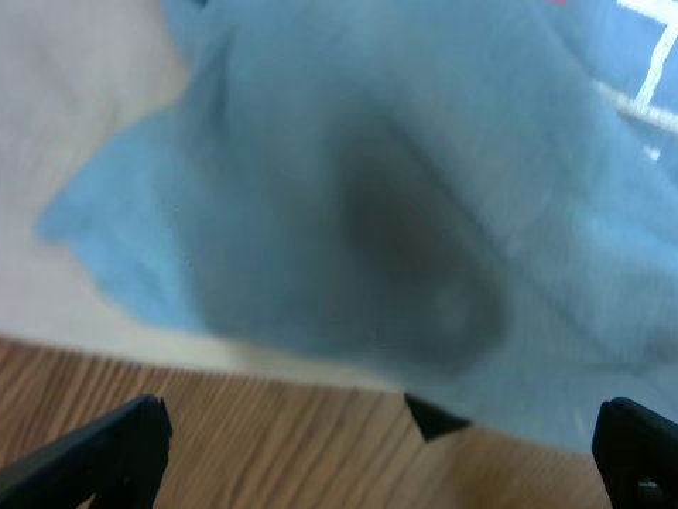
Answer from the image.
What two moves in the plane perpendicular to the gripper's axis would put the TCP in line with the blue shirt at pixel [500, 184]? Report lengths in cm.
Go 4.0 cm to the right and 2.7 cm up.
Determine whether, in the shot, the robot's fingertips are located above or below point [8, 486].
In the shot, the robot's fingertips are above point [8, 486].
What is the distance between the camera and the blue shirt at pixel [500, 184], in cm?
Roughly 15.6 cm from the viewpoint.
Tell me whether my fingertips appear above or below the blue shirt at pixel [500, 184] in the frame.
The fingertips appear below the blue shirt at pixel [500, 184] in the frame.
